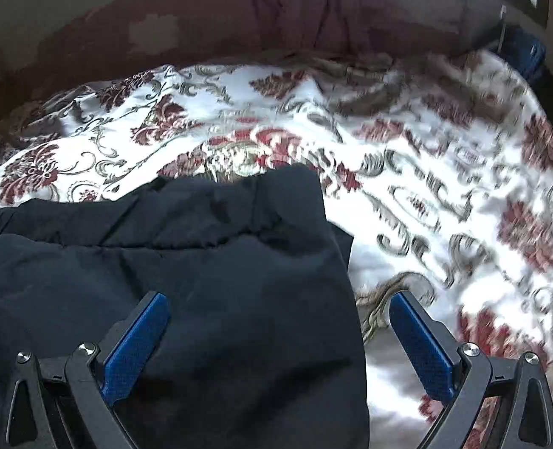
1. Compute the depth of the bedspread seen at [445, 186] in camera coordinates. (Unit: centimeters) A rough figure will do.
About 30 centimeters.
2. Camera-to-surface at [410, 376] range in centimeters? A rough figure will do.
About 12 centimeters.
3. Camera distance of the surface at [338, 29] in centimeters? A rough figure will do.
About 60 centimeters.
